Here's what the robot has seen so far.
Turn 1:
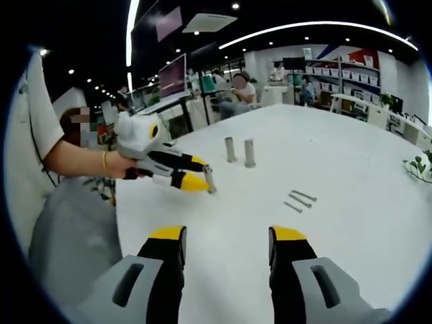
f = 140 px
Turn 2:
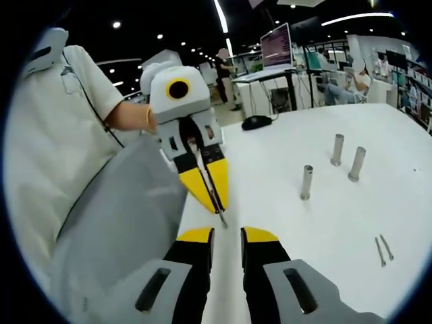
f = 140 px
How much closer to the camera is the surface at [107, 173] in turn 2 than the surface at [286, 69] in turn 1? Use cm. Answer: 279.2 cm.
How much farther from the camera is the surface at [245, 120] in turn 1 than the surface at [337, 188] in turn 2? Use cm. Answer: 49.2 cm.
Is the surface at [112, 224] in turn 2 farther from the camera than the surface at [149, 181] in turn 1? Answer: No.
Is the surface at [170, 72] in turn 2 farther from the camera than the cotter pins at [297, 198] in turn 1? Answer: No.
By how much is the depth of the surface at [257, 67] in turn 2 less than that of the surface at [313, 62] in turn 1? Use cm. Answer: 55.9 cm.
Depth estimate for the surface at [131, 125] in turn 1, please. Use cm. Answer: 18.5 cm.
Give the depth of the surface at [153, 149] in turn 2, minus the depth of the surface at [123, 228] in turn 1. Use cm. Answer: 8.9 cm.
